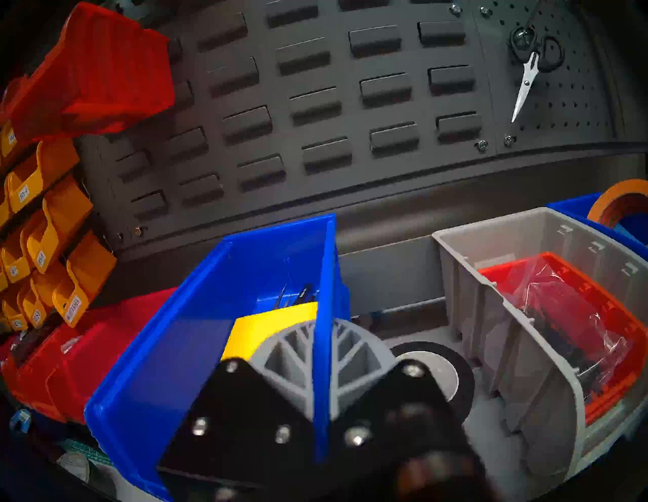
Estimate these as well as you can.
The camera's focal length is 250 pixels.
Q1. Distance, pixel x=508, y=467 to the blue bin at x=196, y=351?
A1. Close to 10.7in.

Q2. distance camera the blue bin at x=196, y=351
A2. 6.0in or so.

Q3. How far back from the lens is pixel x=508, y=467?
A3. Close to 6.2in.

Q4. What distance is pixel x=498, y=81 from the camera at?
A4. Around 8.8in.

